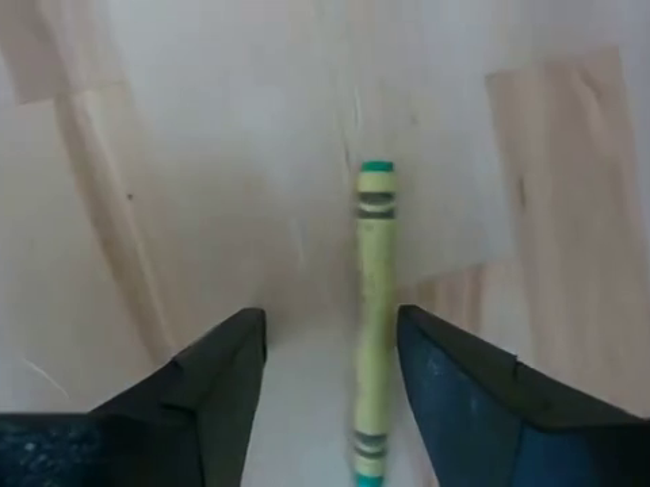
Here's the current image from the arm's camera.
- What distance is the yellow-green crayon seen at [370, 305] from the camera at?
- about 0.104 m
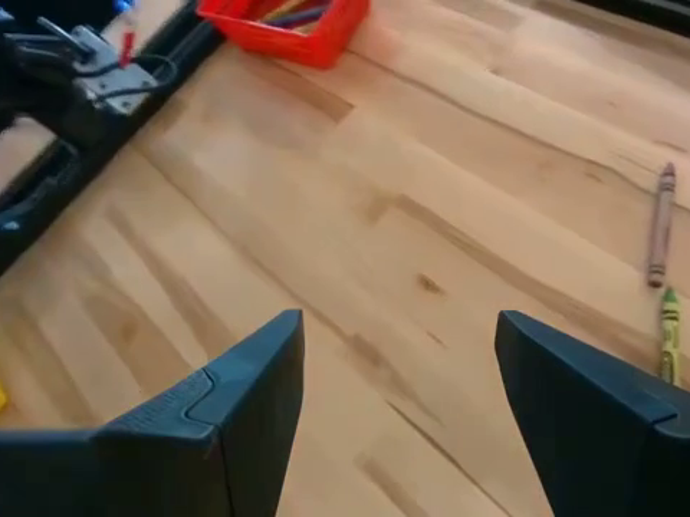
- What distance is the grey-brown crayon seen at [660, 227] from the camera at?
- about 0.302 m
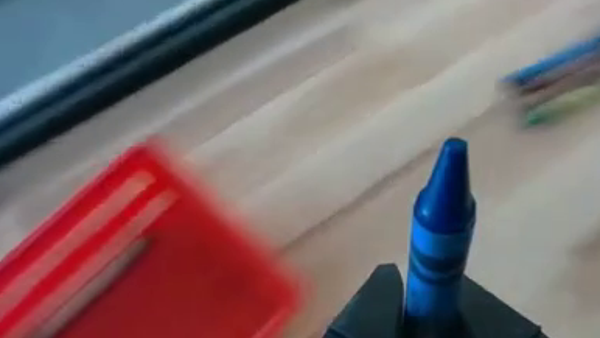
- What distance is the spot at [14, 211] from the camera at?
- about 0.321 m
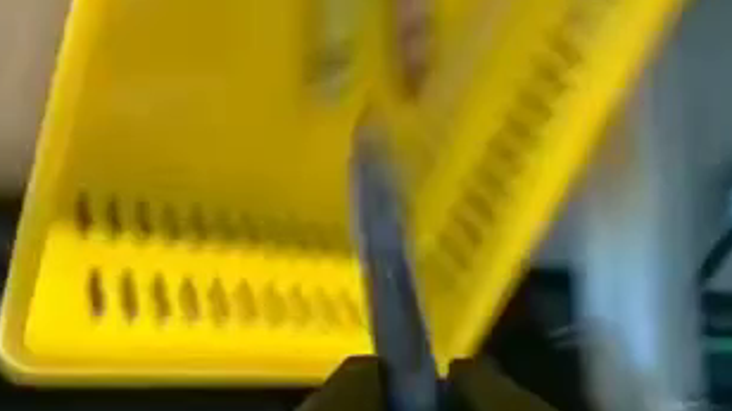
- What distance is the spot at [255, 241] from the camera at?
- about 0.199 m
